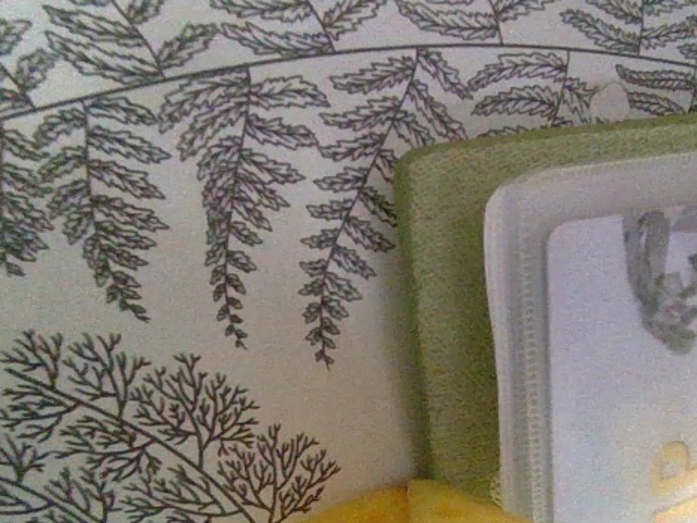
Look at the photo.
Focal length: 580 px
> Tell me how far into the scene the holder @ x=445, y=313 sits, measured from the camera. Measure in centimeters. Return JSON.
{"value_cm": 8.1}
> What is the distance between pixel x=633, y=490 and the whitish card @ x=676, y=432, measured point to point (centimeters)? Return JSON.
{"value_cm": 1.1}
> Distance of the whitish card @ x=676, y=432 from the lens (centimeters)? Return JSON.
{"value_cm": 8.3}
> depth from camera for pixel x=684, y=428
Measure in centimeters. Return JSON.
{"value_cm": 8.3}
> For the log: distance between the holder @ x=445, y=313 and pixel x=269, y=290 (centimeters)? Return JSON.
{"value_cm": 2.5}
